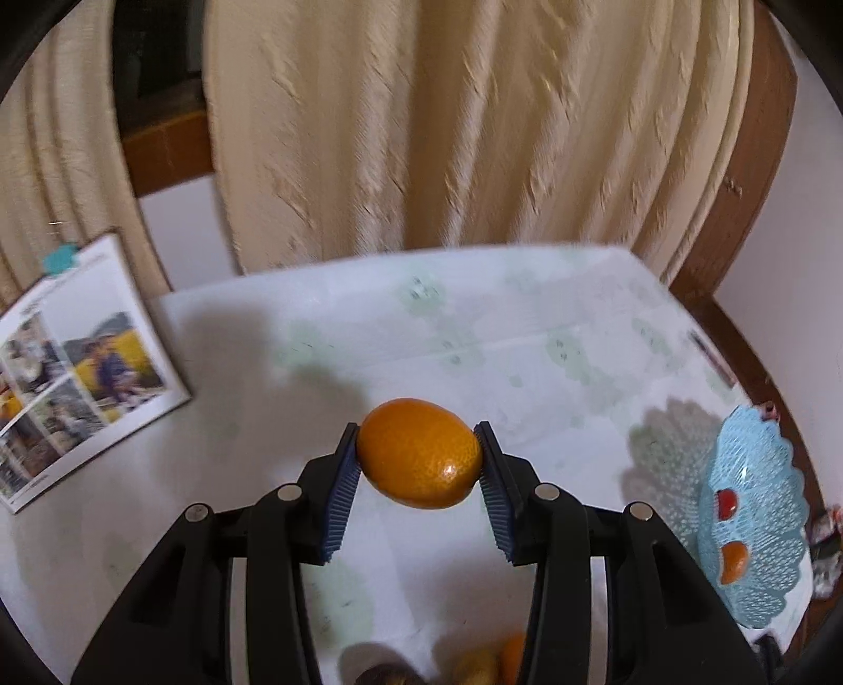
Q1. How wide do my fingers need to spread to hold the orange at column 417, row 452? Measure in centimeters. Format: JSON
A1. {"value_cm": 4.2}

